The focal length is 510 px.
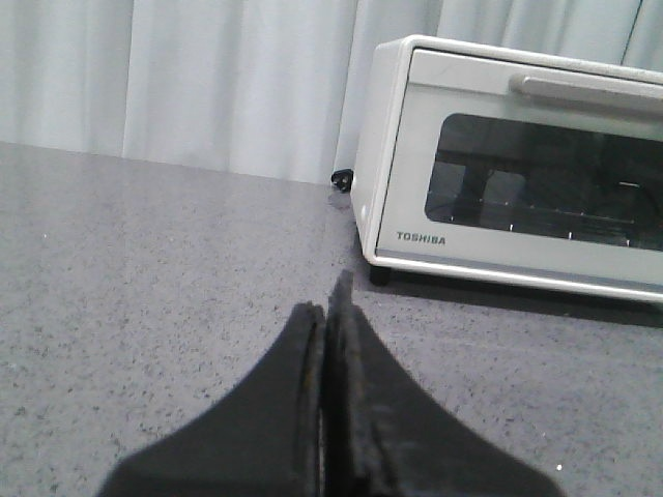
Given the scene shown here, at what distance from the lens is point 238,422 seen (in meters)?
0.068

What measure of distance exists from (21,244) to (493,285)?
0.410m

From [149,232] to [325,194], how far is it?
0.304 metres

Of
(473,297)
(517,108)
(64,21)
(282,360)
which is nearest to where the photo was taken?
(282,360)

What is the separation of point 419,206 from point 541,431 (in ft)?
0.613

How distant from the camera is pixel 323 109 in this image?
0.763m

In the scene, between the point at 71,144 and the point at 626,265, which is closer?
the point at 626,265

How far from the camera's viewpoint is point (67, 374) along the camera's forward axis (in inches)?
10.91

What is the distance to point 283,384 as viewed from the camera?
0.082 metres

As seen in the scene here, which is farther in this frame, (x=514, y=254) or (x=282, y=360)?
(x=514, y=254)

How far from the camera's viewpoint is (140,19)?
0.702 m

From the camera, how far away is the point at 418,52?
0.372 metres

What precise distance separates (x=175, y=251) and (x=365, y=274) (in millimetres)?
174

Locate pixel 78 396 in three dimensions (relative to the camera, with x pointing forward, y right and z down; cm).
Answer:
(26.2, -13.0, 8.7)

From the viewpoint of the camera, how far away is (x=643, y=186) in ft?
1.335

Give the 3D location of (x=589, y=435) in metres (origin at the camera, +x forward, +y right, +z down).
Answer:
(0.290, 0.146, 0.119)

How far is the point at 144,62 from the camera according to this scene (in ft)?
2.367

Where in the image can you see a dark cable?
(341,181)
